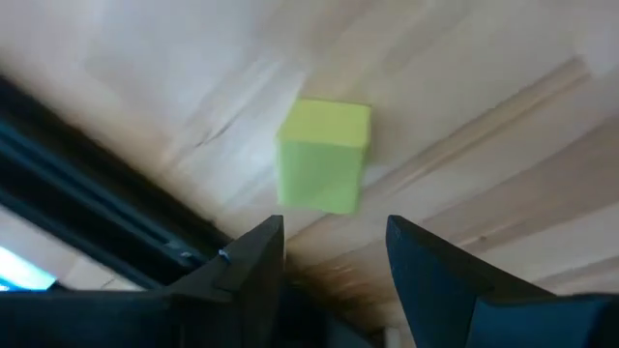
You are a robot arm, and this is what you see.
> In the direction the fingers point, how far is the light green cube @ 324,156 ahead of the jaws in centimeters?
1.2 centimeters.
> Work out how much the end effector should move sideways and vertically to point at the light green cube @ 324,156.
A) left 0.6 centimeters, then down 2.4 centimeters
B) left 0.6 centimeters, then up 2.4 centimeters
B
